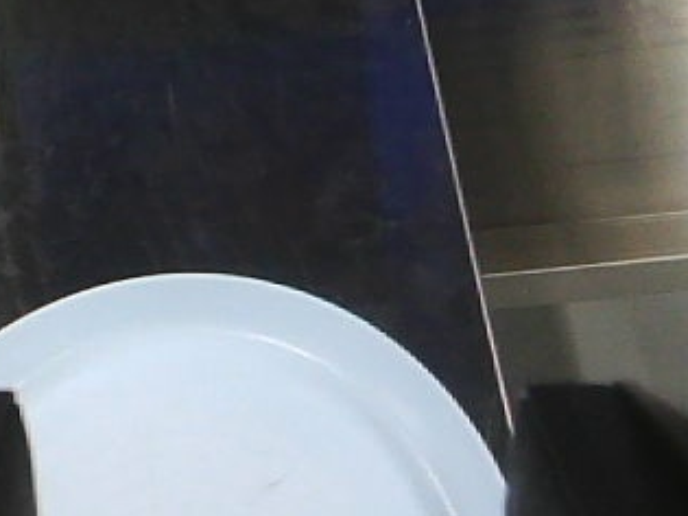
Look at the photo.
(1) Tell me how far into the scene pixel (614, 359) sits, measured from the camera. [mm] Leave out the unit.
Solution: 1139
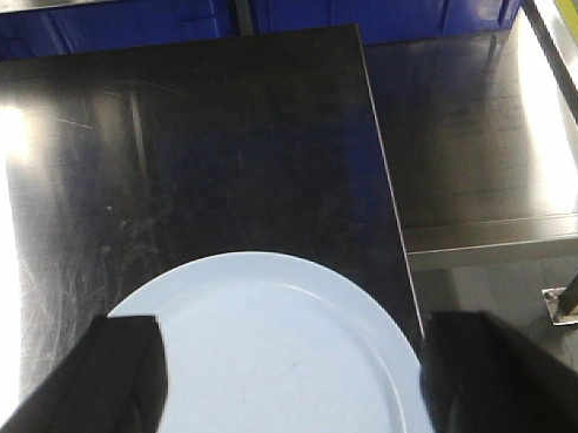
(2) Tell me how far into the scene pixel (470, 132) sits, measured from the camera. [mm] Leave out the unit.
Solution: 908
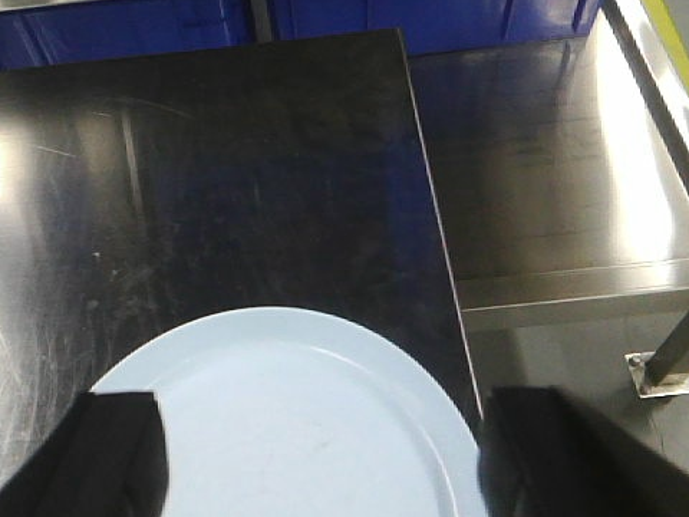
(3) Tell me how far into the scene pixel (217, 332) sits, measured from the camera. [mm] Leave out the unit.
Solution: 330
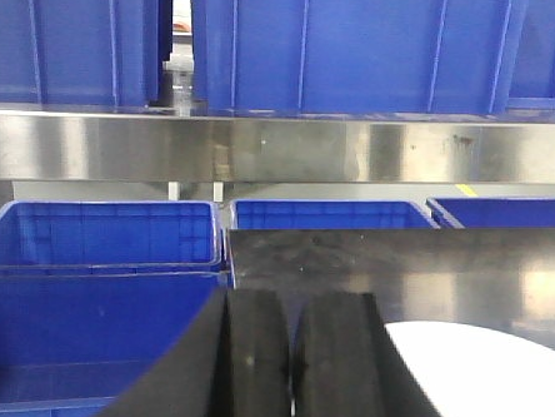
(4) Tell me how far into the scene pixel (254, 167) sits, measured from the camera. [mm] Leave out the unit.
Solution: 555
